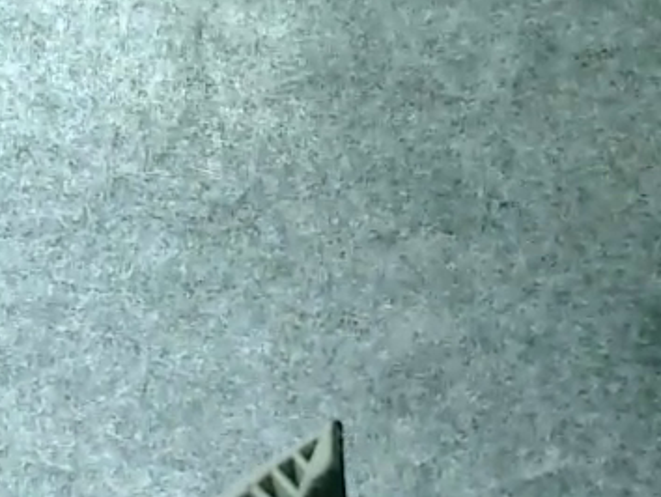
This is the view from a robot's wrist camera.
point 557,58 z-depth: 19.6 centimeters
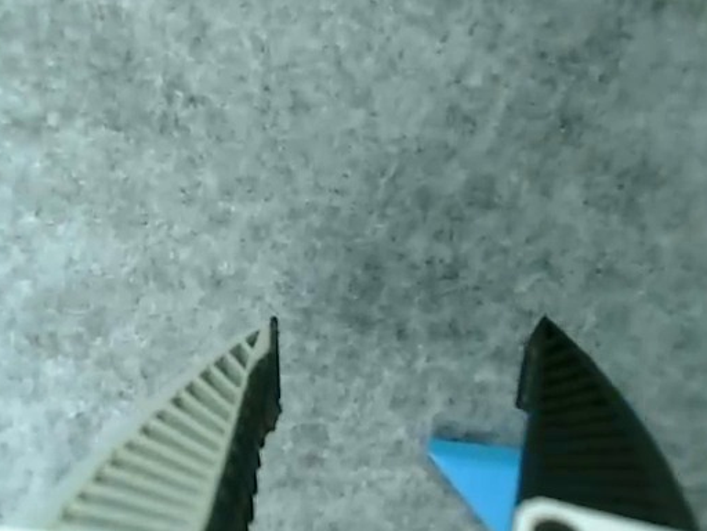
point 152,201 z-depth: 13.7 centimeters
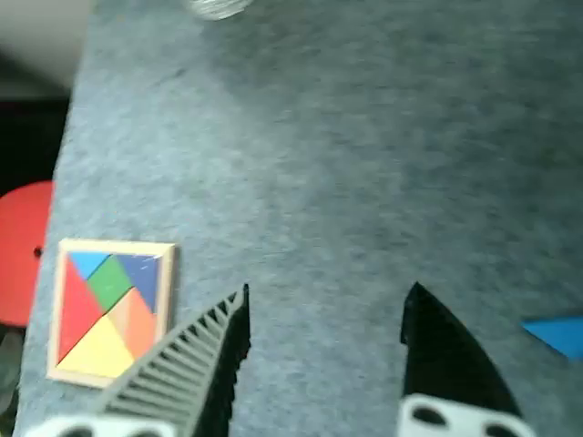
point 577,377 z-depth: 24.6 centimeters
